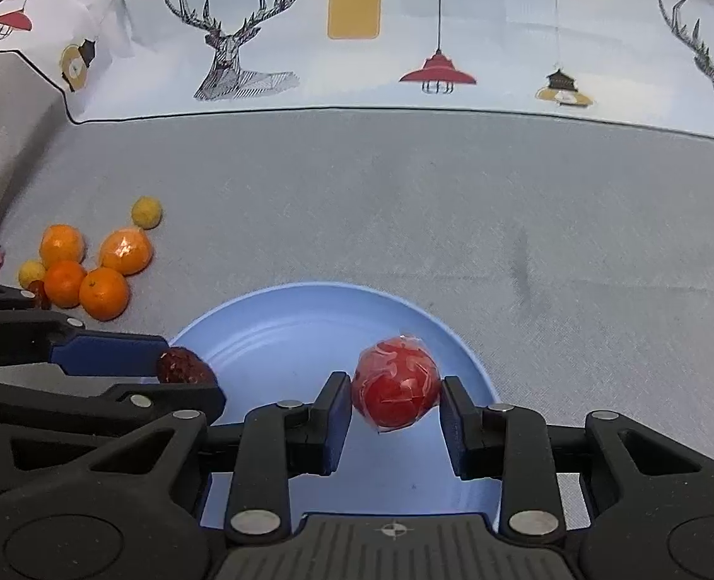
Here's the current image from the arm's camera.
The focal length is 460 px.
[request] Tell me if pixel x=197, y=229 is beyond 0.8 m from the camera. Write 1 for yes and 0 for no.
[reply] 0
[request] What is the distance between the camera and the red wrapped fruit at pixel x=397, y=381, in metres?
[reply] That's 0.132 m.
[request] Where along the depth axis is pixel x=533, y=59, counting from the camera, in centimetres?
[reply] That's 46.3 cm.
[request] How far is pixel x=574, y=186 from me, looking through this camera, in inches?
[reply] Depth: 13.7 in.
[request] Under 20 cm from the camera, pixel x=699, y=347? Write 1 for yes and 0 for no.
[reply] 0
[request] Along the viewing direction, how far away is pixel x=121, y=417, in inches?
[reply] Depth: 4.9 in.
